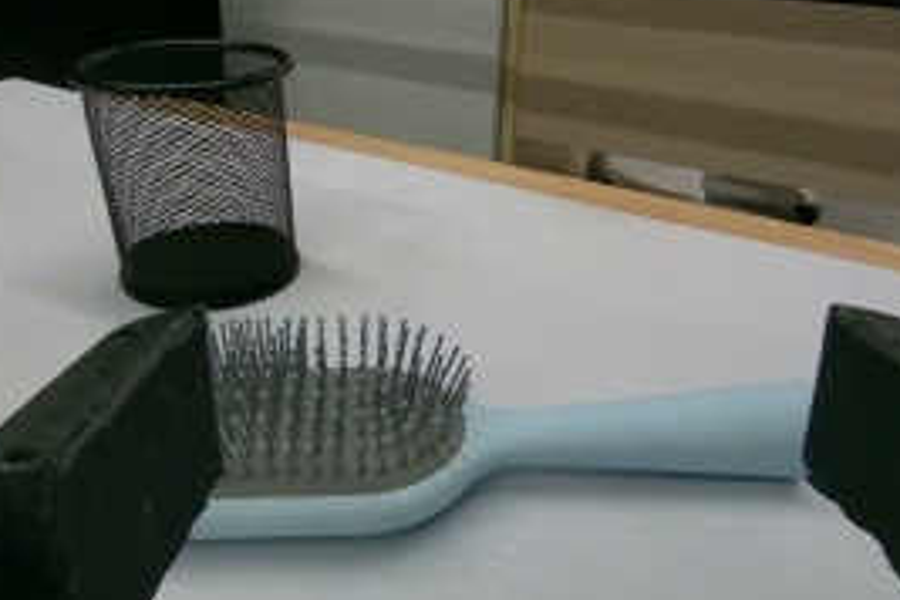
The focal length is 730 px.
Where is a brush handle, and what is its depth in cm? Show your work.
Location: (729, 433)
Endpoints: (640, 399), (640, 470)
Size in the image = 470 - 399 = 71 px
Physical size ≈ 2.2 cm
Depth = focal length * physical size / size in the image = 730 * 2.2 / 71 = 22.6 cm
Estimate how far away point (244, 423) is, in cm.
21.3
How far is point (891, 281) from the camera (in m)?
0.36
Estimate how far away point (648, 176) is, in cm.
195.9
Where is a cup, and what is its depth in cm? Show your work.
Location: (183, 99)
Endpoints: (103, 176), (288, 170)
Size in the image = sqrt((288 - 103)^2 + (176 - 170)^2) = 185 px
Physical size ≈ 7.5 cm
Depth = focal length * physical size / size in the image = 730 * 7.5 / 185 = 29.6 cm
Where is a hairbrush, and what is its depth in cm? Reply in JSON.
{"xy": [362, 439], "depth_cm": 21.0}
